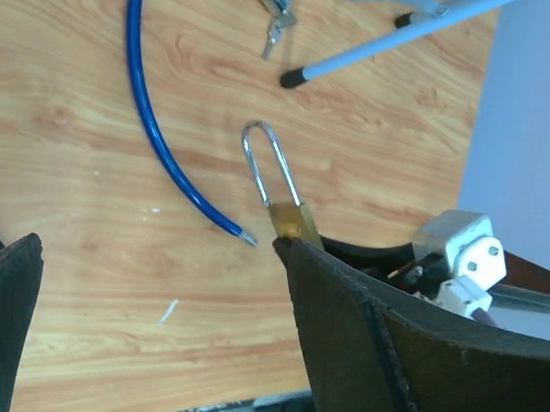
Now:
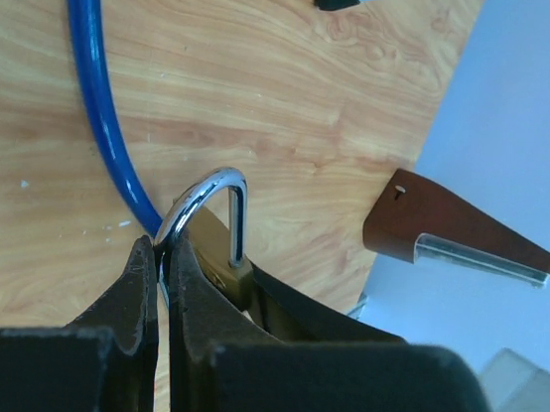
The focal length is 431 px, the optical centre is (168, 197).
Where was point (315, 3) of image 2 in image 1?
[281, 85]
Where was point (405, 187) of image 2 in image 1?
hidden
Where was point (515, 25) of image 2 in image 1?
[522, 99]
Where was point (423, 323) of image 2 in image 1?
hidden
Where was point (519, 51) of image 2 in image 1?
[532, 118]
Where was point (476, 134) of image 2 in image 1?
[510, 194]
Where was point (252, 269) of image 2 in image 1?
moved
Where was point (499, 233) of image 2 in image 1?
[524, 269]
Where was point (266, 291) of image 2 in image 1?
moved
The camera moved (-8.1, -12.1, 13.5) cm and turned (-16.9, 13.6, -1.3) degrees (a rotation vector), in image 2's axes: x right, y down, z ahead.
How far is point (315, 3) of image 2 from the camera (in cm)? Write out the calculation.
Match in image 1: (281, 85)
Lens distortion: small
Corrected for the turn = (281, 85) rotated by (16.9, -13.6, 1.3) degrees = (187, -58)
Parallax in x = 187 − 315 = -128 px
Pixels from centre = 187 − 168 = 19 px
Depth = (focal length × move right − pixels from centre × move ahead) ÷ parallax = (431 × (-8.1) − 19 × 13.5) ÷ (-128) = (-3491.1 − 256.5) ÷ (-128) = -3747.6 ÷ (-128) = 29.3 cm
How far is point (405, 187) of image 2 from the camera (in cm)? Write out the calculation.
Match in image 1: hidden, so can't triangulate
Depth ≈ 57.5 cm
